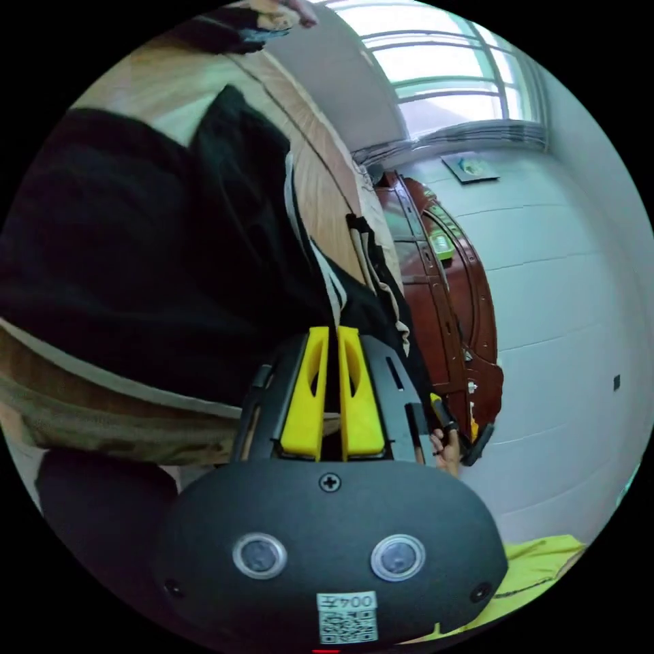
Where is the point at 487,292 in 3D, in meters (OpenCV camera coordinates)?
(1.064, -0.274, 1.014)

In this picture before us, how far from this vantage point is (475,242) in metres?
1.148

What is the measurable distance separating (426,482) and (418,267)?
127.1 cm

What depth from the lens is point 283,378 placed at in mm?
85

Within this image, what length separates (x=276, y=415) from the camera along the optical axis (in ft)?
0.227

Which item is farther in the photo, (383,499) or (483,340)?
(483,340)

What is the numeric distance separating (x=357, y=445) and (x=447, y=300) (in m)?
1.174

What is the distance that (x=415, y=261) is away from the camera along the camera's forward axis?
111.7cm

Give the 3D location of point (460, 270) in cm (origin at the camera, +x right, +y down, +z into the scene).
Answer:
(92.1, -44.6, 112.4)

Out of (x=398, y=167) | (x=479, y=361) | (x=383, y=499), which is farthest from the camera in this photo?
(x=398, y=167)

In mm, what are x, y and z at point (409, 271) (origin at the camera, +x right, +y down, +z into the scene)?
(495, -386, 1101)

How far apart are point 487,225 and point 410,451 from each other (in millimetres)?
1896

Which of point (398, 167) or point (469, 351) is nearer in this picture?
point (469, 351)

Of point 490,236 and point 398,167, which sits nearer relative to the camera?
point 490,236

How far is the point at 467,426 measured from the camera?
732mm

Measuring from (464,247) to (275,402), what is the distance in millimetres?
1638

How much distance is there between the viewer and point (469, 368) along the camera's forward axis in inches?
35.51

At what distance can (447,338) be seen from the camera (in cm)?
92.1

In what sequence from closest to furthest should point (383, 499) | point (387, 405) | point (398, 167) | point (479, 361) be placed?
point (383, 499) < point (387, 405) < point (479, 361) < point (398, 167)

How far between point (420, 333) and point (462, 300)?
0.455m

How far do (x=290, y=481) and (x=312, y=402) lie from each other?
3.5cm

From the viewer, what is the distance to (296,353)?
9.9 cm

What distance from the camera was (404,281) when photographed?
1088mm
